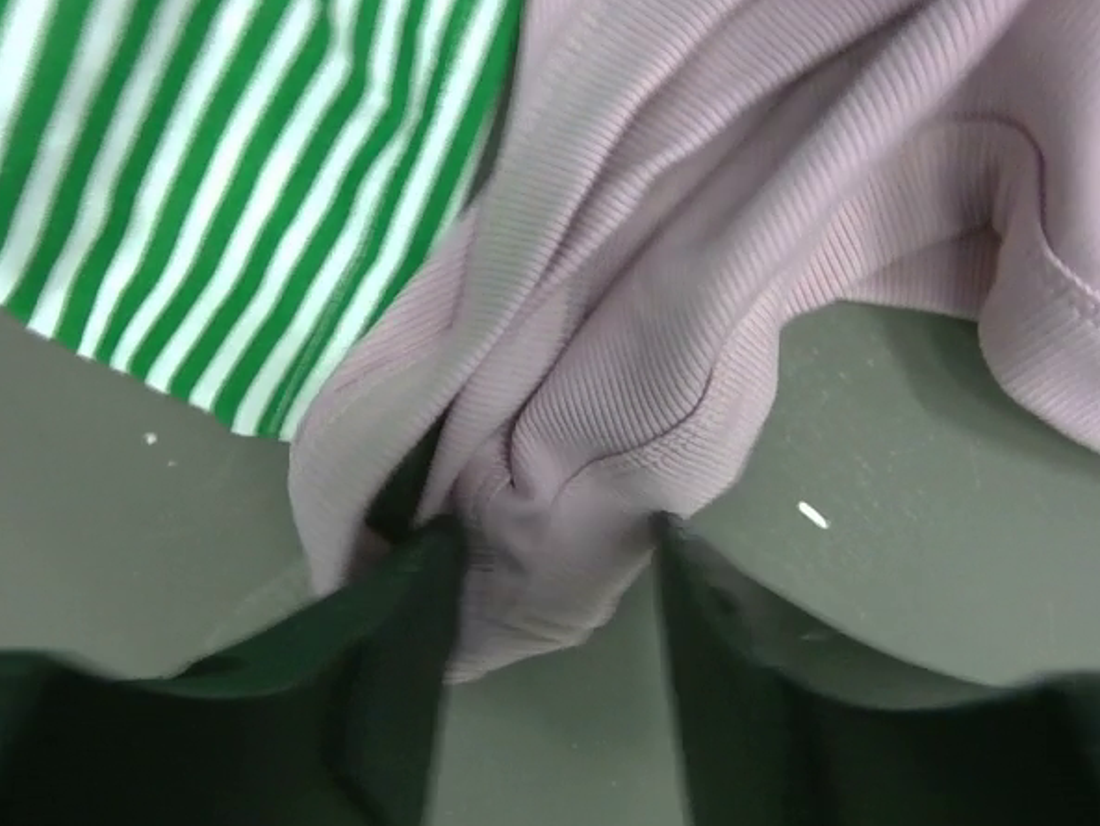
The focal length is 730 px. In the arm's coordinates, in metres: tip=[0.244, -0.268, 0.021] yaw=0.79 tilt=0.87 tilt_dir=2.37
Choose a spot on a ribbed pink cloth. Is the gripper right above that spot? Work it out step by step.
Ribbed pink cloth: at (724, 164)
Where the gripper would land: (555, 532)
Offset right in the picture ≈ 0.031 m
Offset up in the picture ≈ 0.068 m
Picture right, in the arm's axes = (cos(yaw), sin(yaw)) = (cos(0.79), sin(0.79)) = (0.704, 0.710)
Picture up, in the arm's axes = (-sin(yaw), cos(yaw)) = (-0.710, 0.704)
Move = offset right * picture right + offset up * picture up = 0.031 * (0.704, 0.710) + 0.068 * (-0.710, 0.704) = (-0.026, 0.070) m
New position = tip + move = (0.244, -0.268) + (-0.026, 0.070) = (0.218, -0.198) m
Length of the move = sqrt((-0.026)^2 + 0.070^2) = 0.075 m
Lined up (within 0.02 m)? 0.075 >= 0.02, so no
